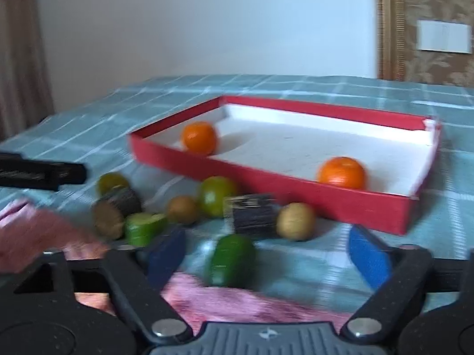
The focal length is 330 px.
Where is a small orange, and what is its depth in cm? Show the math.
Position in the image: (341, 171)
Opposite edges: (320, 167), (366, 175)
Apparent size = sqrt((366 - 320)^2 + (175 - 167)^2) = 47 px
True size ≈ 3.9 cm
Depth = focal length * true size / apparent size = 330 * 3.9 / 47 = 27.4 cm
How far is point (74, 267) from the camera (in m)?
0.079
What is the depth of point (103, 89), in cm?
112.2
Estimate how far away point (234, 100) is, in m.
0.506
